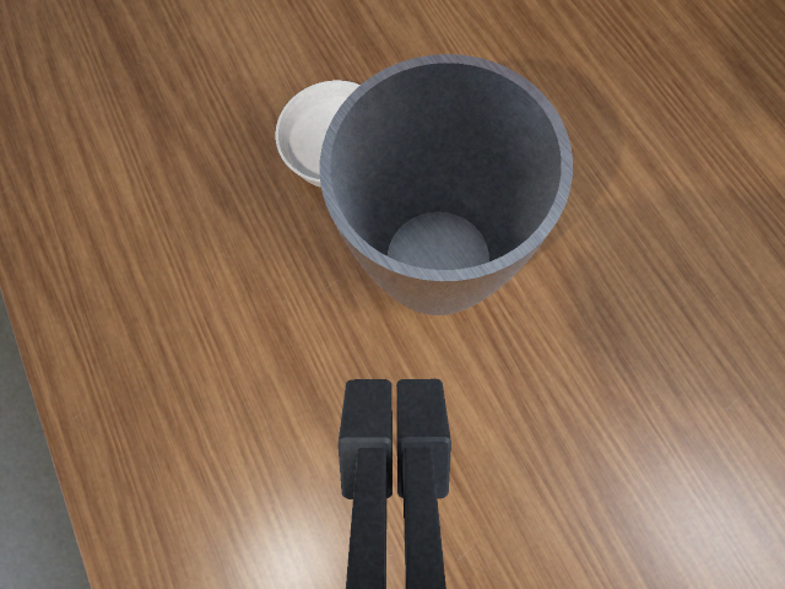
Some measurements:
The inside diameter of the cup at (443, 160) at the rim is 9 centimetres.
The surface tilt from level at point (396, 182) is 82°.
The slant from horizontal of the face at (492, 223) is 80°.
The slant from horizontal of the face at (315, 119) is 0°.
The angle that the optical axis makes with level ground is 75°.
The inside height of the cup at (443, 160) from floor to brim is 11 centimetres.
